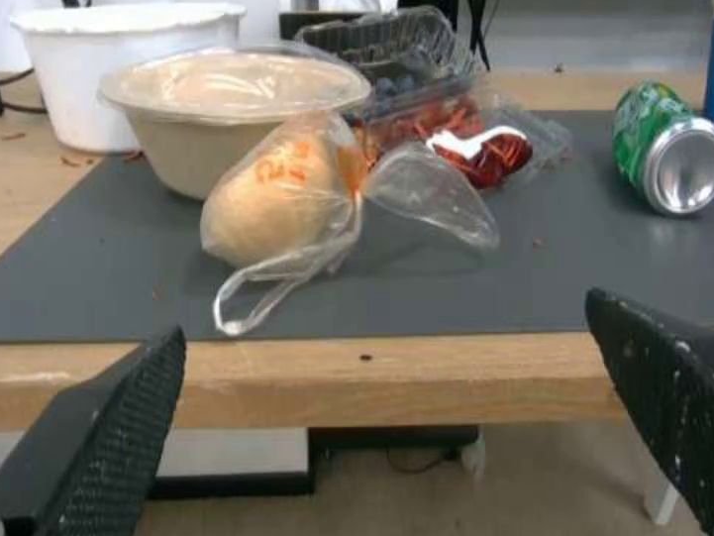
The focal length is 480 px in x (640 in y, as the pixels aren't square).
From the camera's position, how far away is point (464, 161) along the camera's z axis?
1.340ft

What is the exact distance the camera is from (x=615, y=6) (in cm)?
274.3

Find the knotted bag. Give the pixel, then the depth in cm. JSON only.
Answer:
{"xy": [294, 198], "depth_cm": 26.3}

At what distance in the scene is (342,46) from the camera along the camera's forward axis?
1.594 ft

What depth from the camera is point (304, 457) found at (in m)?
1.14

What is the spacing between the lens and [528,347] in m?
0.25

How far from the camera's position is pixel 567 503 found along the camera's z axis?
45.90 inches

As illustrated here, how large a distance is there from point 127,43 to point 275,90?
0.451 ft

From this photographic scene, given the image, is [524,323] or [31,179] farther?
[31,179]

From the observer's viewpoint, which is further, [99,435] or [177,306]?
[177,306]

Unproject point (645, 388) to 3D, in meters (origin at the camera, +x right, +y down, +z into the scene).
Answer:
(0.058, 0.018, 0.098)

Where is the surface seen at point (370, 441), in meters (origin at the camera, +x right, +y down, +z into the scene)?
(0.034, 0.338, 1.247)

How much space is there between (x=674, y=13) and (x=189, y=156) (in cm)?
326.6

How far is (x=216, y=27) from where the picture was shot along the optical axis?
0.47 metres

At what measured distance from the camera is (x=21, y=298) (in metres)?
0.27

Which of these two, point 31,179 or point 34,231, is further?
point 31,179

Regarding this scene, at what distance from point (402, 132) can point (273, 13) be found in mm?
410

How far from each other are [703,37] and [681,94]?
2740mm
